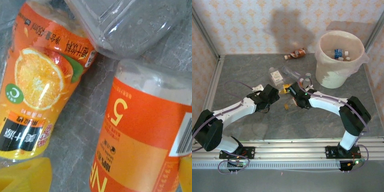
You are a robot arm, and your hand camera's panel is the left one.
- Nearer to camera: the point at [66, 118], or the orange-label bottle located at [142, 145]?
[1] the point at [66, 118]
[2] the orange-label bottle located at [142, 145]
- 2
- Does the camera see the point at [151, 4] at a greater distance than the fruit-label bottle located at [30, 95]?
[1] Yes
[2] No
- 2
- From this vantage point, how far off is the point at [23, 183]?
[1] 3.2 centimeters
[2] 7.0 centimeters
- 2
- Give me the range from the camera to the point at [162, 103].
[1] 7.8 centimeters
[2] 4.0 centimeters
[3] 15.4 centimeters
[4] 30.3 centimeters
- 1
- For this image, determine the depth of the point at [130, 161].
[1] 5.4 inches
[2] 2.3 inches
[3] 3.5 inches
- 3
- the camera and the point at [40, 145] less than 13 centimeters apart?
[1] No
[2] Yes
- 1
